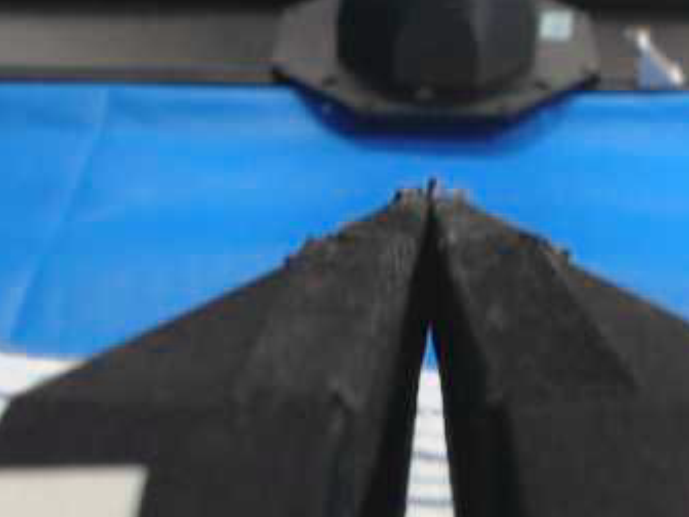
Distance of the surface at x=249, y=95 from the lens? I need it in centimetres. 81.6
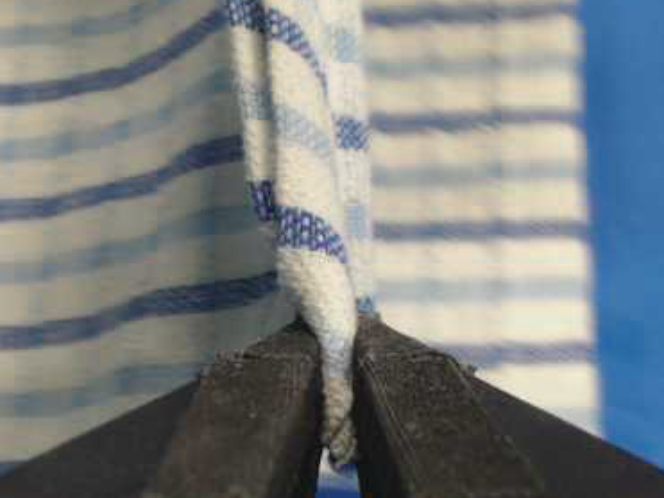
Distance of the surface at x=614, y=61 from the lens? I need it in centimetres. 24.2
